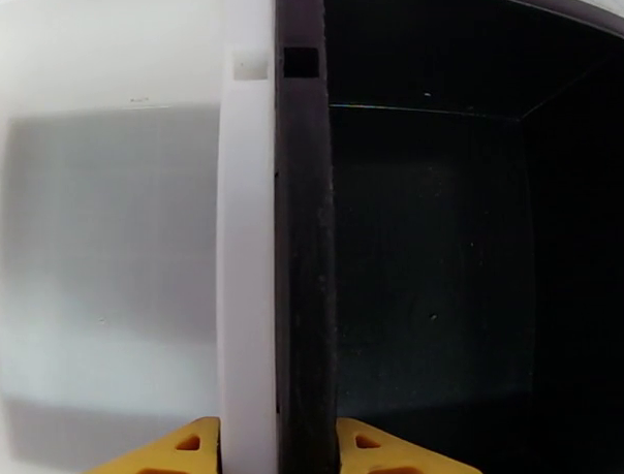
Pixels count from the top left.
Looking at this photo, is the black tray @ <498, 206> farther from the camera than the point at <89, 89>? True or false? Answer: True
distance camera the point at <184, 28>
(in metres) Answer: That's 0.098 m.
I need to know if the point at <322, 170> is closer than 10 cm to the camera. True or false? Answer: True
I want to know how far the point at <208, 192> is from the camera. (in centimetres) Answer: It's roughly 14.9 cm from the lens.
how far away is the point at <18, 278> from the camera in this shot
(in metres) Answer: Depth: 0.135 m.
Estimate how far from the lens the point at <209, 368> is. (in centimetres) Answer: The camera is 14.4 cm from the point at <209, 368>.
